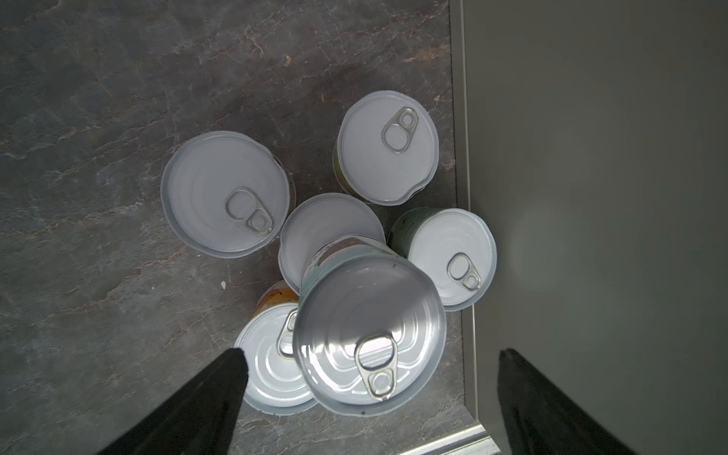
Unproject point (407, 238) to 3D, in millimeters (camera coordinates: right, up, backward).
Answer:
(30, -14, -200)

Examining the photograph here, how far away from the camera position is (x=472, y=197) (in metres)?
0.241

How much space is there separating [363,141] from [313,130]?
0.072 m

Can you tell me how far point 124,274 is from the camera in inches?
8.12

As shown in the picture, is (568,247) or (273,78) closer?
(568,247)

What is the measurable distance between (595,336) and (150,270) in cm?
31.4

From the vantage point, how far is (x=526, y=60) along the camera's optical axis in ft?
0.555

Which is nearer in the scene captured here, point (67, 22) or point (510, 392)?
point (510, 392)

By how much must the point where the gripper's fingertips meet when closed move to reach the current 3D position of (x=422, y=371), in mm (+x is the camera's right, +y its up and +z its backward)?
(26, -14, -23)

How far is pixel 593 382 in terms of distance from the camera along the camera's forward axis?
0.143m

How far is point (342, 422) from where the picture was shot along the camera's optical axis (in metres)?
0.253

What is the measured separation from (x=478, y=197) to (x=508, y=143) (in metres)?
0.053

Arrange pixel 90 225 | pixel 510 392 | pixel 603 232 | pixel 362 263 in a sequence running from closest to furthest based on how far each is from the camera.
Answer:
pixel 510 392, pixel 362 263, pixel 603 232, pixel 90 225

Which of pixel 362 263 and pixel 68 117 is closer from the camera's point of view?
pixel 362 263

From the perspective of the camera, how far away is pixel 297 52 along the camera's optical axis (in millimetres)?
222

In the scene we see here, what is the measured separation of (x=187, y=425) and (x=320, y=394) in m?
0.053

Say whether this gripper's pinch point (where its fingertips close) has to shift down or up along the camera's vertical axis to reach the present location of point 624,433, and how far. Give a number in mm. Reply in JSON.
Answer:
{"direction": "down", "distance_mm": 51}

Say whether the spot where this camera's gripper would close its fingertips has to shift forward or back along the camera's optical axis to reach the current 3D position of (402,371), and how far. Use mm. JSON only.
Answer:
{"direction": "forward", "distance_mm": 20}

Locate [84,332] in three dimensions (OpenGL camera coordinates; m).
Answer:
(-0.227, -0.085, -0.203)

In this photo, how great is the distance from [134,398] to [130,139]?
20.0 centimetres

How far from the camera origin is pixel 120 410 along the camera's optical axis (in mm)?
212

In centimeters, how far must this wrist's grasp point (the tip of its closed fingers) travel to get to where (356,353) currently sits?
1.3

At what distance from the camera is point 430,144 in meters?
0.188

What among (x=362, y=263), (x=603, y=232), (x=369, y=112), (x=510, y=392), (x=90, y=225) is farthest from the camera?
(x=90, y=225)

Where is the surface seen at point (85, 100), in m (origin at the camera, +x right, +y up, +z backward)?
(-0.216, 0.084, -0.194)

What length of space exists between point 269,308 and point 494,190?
0.193m

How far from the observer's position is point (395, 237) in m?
0.227
